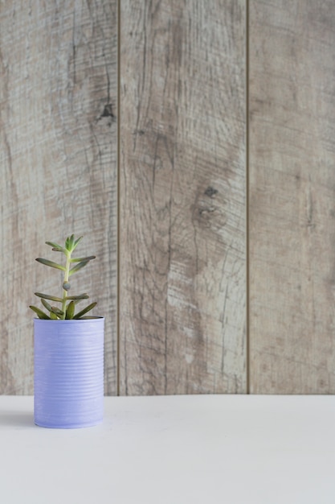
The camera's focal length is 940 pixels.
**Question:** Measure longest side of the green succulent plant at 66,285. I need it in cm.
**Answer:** 9.0 centimetres

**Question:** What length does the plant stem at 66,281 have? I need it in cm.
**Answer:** 7.2 centimetres

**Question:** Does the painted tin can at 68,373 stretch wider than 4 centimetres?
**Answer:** Yes

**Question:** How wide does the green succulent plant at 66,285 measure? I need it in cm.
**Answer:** 6.4 centimetres

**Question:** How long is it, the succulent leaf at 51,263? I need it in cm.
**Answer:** 3.1 centimetres

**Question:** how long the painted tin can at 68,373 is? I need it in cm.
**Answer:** 10.9 centimetres

